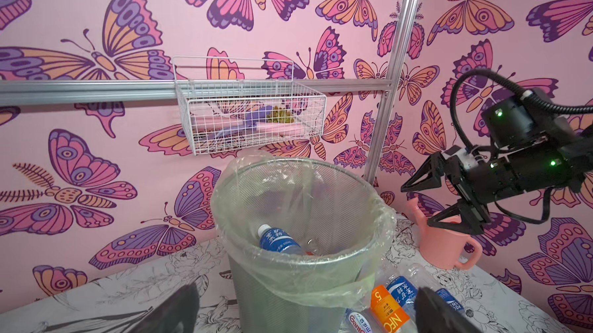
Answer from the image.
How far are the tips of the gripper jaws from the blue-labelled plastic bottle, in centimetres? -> 33.0 centimeters
